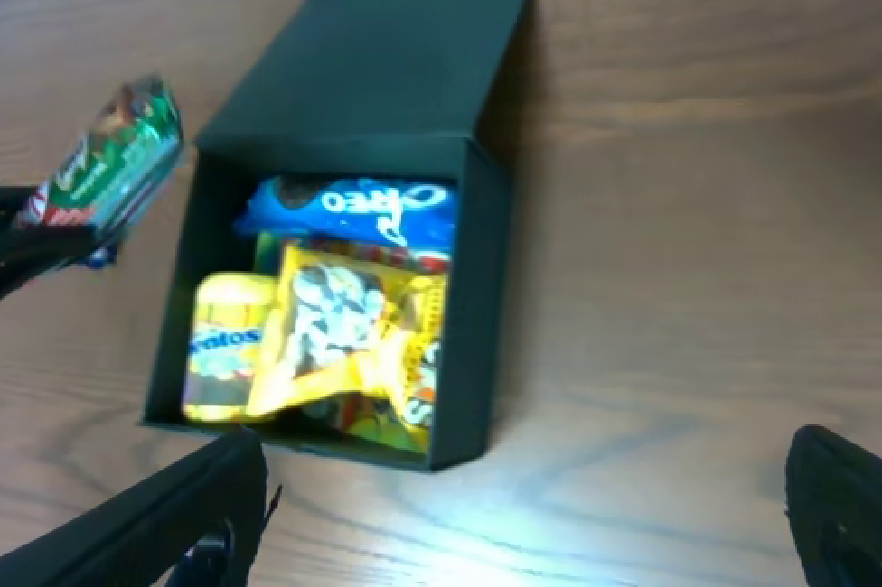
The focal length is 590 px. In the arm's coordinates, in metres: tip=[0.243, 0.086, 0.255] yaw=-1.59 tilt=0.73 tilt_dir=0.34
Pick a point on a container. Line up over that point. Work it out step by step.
Container: pixel (488, 300)
Where the gripper would land: (654, 425)
Gap right in the picture ≈ -0.095 m
Gap up in the picture ≈ 0.073 m
Picture right, in the arm's axes = (cos(yaw), sin(yaw)) = (cos(-1.59), sin(-1.59)) = (-0.019, -1.000)
Picture up, in the arm's axes = (-sin(yaw), cos(yaw)) = (1.000, -0.019)
Move = gap right × picture right + gap up × picture up = -0.095 × (-0.019, -1.000) + 0.073 × (1.000, -0.019) = (0.075, 0.094) m
Target = tip + move = (0.243, 0.086) + (0.075, 0.094) = (0.318, 0.180) m
Length of the move = √(0.075² + 0.094²) = 0.120 m
Lined up to begin with (within 0.02 m)? 0.120 ≥ 0.02, so no
